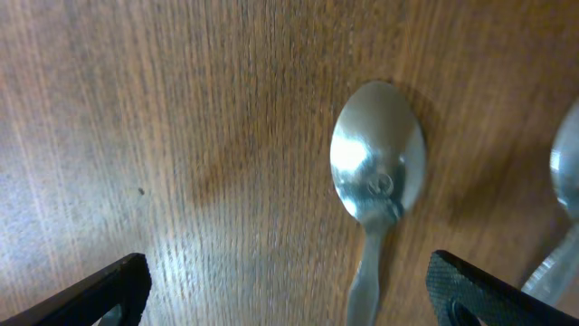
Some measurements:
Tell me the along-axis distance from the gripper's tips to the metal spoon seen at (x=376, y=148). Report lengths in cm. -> 1.2
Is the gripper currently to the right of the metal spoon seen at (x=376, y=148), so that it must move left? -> no
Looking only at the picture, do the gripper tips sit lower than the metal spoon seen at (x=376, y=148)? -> yes
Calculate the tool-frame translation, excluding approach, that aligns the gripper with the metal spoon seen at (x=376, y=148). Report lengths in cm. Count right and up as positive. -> (2.7, 3.7)
